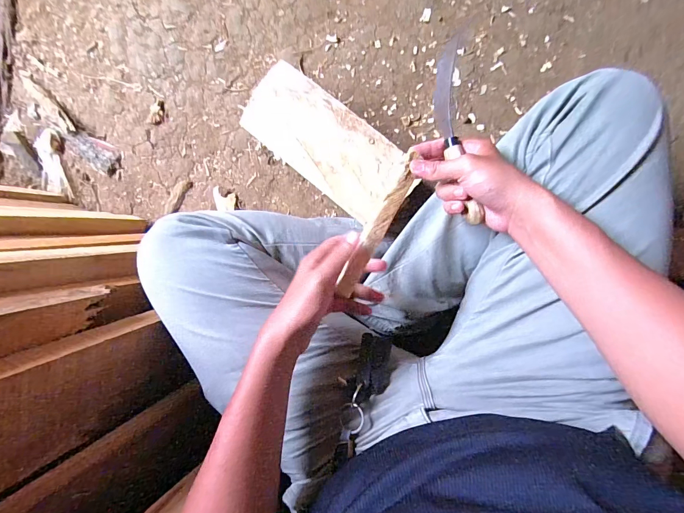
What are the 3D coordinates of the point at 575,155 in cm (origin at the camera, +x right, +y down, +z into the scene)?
(23.0, -10.0, 34.6)

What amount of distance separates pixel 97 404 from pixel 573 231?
529 mm

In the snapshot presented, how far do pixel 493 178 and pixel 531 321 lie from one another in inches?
6.17

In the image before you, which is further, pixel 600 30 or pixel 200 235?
pixel 600 30

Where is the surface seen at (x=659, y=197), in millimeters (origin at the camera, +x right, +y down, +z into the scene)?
(303, -57, 336)

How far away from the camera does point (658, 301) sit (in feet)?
0.888

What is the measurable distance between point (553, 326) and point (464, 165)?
0.617 feet

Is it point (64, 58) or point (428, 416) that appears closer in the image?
point (428, 416)

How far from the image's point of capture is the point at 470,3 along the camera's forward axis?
0.586m

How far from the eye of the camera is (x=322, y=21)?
0.617m

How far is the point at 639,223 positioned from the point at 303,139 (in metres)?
0.408

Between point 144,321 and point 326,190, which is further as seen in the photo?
point 326,190

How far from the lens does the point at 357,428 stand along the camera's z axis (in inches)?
15.36

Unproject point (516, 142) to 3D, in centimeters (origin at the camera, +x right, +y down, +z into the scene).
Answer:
(19.9, -13.0, 40.0)

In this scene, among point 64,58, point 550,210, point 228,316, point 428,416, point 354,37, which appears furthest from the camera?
point 64,58

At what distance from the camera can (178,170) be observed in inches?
26.83

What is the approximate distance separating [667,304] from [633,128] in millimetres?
172

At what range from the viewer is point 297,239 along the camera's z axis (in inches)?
18.62

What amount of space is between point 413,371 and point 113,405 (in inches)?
14.18

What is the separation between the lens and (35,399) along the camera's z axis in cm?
33.6

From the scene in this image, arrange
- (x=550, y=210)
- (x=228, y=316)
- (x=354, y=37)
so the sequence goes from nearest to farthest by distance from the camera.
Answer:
1. (x=550, y=210)
2. (x=228, y=316)
3. (x=354, y=37)

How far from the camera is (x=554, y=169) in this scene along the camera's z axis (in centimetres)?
35.6

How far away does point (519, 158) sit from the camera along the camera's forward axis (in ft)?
1.285
